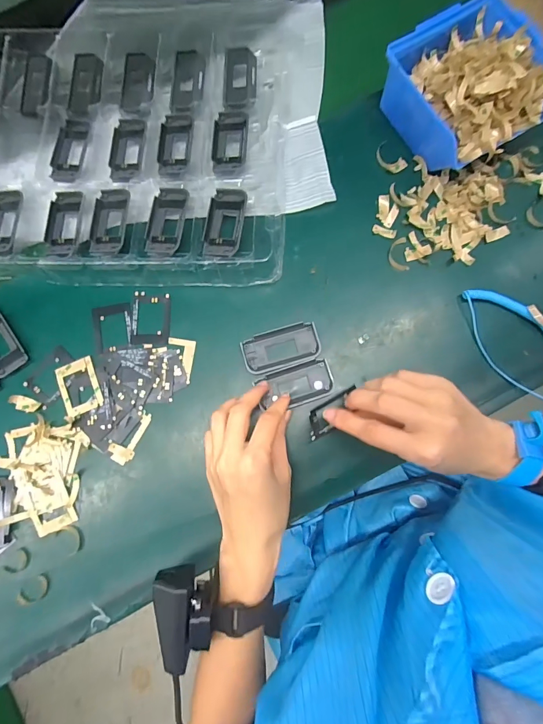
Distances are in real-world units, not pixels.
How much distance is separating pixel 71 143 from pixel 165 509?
41.1cm

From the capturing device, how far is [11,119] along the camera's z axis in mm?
423

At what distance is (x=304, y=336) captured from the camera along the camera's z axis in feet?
1.208

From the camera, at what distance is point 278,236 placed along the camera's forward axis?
37.3 cm

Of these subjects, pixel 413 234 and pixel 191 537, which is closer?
pixel 191 537

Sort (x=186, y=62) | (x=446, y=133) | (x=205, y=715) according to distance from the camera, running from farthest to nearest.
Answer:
(x=186, y=62)
(x=446, y=133)
(x=205, y=715)

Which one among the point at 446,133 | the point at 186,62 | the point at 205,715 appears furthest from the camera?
the point at 186,62

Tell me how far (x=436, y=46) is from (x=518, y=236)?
0.685 ft

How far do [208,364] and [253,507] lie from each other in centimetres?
14.7

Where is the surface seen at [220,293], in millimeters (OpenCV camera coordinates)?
(-52, -70, 380)

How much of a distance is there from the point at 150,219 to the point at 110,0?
30.0 centimetres

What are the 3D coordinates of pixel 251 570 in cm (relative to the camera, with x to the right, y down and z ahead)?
(-1.6, 16.5, 29.3)

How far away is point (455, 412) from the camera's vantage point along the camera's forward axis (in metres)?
0.275

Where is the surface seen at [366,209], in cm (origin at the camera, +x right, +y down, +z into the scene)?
(10.0, -16.0, 38.8)

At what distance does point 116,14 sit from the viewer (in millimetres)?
435

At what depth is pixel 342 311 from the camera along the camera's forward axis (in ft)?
1.242

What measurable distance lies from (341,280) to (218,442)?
204 mm

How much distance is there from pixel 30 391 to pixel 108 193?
223 mm

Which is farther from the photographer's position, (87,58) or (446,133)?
(87,58)

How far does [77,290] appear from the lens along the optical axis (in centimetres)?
38.9

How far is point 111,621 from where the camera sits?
339 mm

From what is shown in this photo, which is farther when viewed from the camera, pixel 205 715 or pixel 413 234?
pixel 413 234

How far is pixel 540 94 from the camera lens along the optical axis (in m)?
0.337
